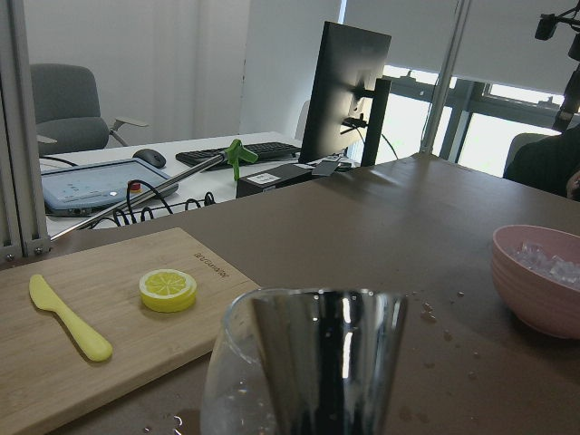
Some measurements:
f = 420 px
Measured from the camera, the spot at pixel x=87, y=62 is 2.4 m away.
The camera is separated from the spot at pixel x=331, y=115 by 1.0 m.
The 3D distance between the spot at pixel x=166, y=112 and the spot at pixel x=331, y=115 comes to 2.0 m.
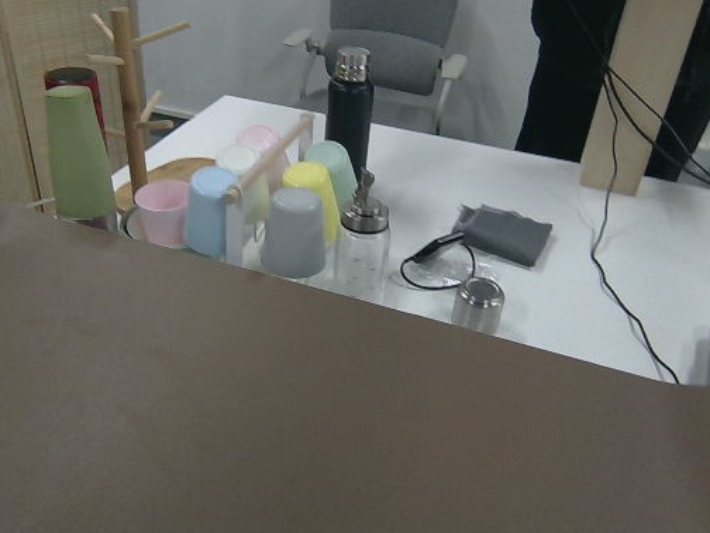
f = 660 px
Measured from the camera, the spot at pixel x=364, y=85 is 0.9 m away.
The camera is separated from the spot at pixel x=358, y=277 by 0.7 m.
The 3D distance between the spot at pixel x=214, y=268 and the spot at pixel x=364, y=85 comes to 0.4 m.
